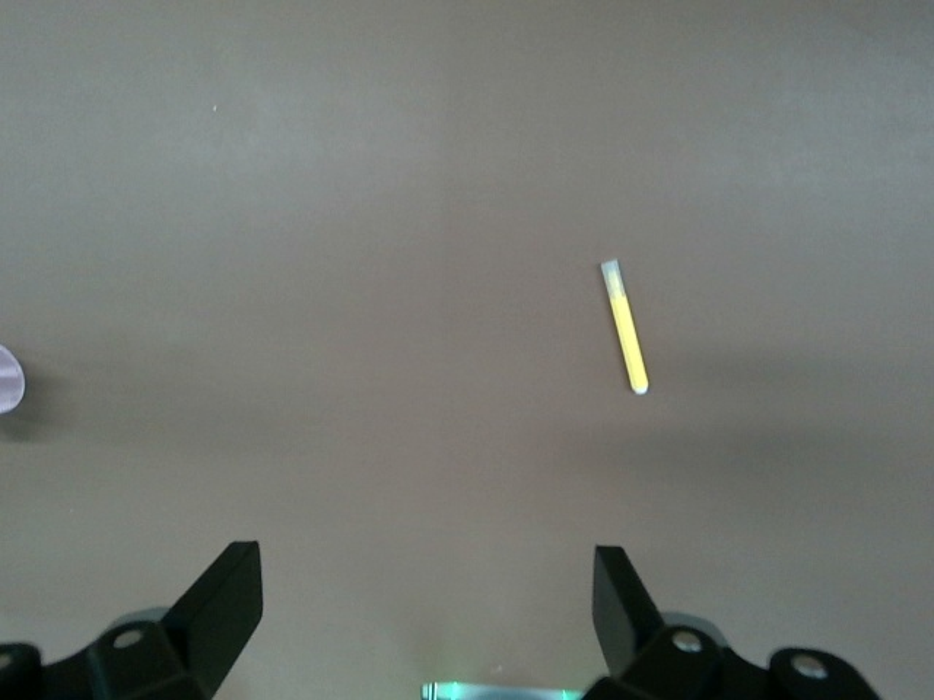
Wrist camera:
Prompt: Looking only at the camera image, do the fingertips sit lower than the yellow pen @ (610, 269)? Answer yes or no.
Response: Yes.

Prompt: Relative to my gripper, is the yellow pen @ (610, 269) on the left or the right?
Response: The side of the gripper that the yellow pen @ (610, 269) is on is the right.

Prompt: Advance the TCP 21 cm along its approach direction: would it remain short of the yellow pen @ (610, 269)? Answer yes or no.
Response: yes

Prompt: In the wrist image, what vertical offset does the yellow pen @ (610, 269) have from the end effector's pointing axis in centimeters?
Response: Seen from the wrist camera, the yellow pen @ (610, 269) sits off the gripper axis vertically, at 9.5 cm up.

